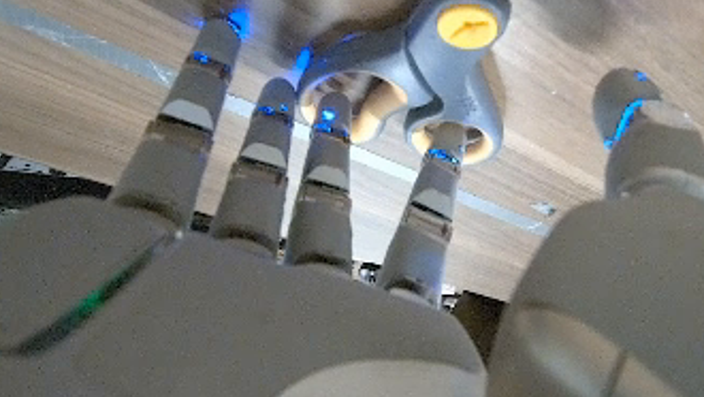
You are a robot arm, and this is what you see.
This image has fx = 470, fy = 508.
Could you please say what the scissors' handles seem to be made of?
They seem to be plastic.
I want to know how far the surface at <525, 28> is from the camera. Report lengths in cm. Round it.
12 cm
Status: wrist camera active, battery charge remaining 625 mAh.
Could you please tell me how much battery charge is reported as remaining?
625 mAh
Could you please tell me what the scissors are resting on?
The scissors are resting on a surface with a wood-grain look.
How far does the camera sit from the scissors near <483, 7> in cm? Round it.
10 cm
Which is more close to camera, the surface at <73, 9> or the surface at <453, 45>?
the surface at <453, 45>
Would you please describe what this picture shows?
A grey robotic hand with glowing blue lights on its fingers is reaching towards a pair of grey scissors with a yellow pivot on a wood-grain surface.
